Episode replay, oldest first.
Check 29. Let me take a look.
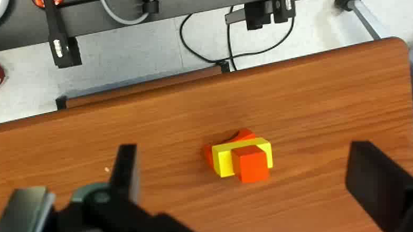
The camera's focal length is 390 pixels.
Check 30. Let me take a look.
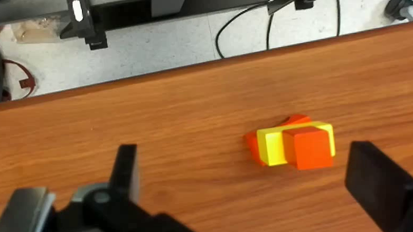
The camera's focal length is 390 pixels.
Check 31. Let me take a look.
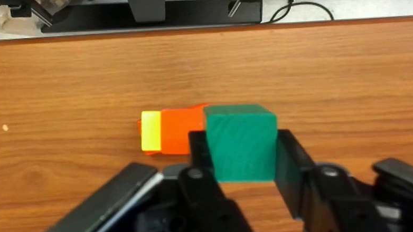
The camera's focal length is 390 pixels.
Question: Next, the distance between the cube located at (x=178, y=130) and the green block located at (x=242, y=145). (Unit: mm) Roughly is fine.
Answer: 95

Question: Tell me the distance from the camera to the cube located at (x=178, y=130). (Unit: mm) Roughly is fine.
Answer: 253

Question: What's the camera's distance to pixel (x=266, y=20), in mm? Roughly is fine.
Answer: 1142

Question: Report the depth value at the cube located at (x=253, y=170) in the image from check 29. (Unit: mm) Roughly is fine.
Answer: 396

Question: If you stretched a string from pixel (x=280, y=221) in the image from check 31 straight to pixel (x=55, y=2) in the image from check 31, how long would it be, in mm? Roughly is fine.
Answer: 913

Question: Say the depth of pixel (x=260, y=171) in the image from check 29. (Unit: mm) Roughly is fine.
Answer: 396

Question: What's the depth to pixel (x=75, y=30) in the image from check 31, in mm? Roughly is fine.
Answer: 1056

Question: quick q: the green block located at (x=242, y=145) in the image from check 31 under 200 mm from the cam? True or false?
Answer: True

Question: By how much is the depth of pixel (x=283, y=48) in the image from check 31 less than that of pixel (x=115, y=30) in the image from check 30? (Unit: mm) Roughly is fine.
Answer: 742

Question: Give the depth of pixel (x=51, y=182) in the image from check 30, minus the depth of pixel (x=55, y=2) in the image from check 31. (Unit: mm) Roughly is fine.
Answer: -639

